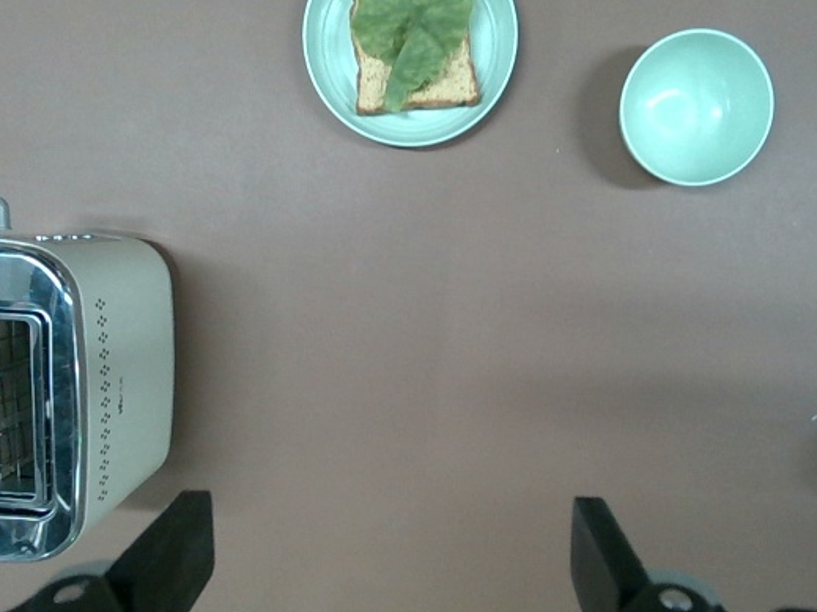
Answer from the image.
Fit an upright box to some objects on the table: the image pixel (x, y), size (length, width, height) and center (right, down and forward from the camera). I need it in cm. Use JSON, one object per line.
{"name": "light blue cup", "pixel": [698, 106], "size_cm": [13.2, 12.7, 5.0], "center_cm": [26.0, -18.1, 55.1]}

